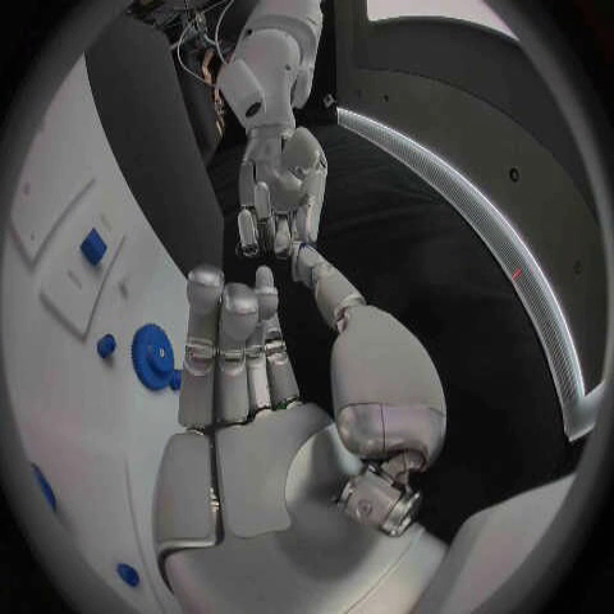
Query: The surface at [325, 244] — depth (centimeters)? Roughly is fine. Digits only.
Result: 95
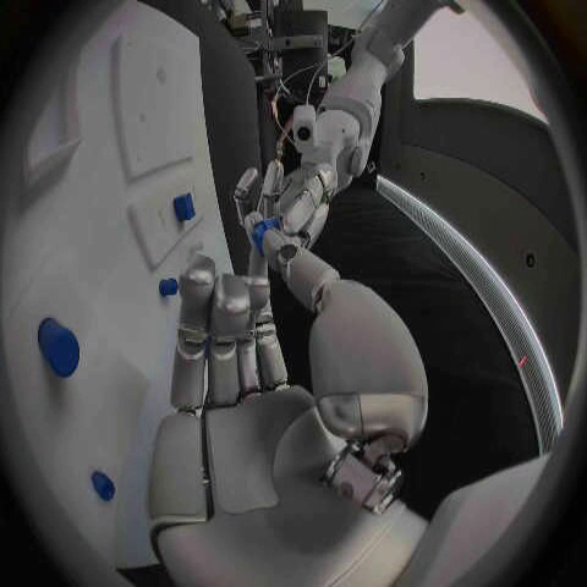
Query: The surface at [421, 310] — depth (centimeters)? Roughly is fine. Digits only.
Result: 86
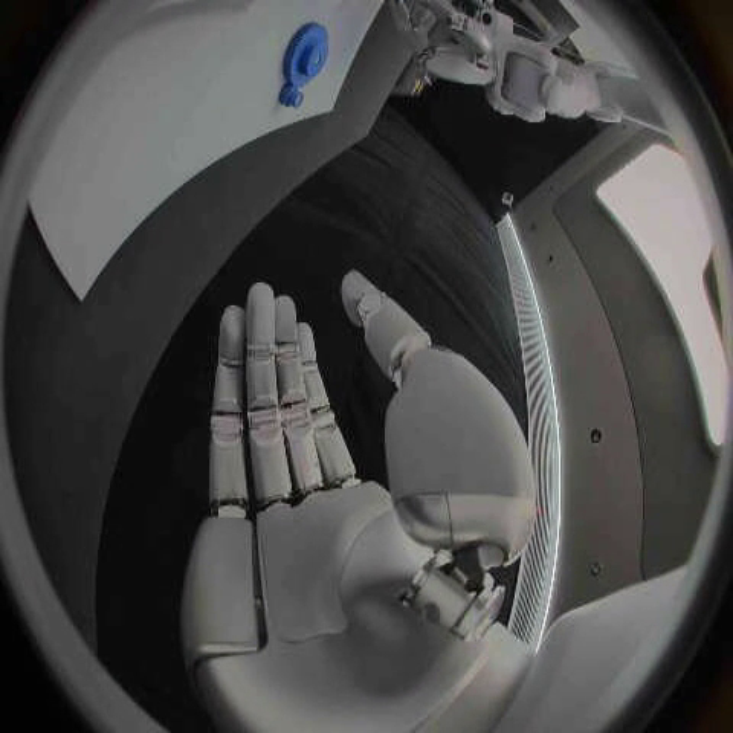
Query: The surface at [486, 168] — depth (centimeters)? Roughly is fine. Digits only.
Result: 178
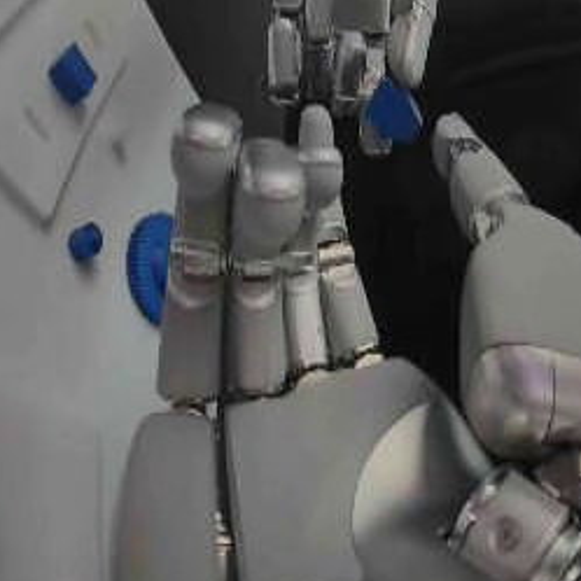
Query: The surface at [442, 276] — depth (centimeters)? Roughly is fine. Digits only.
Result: 66
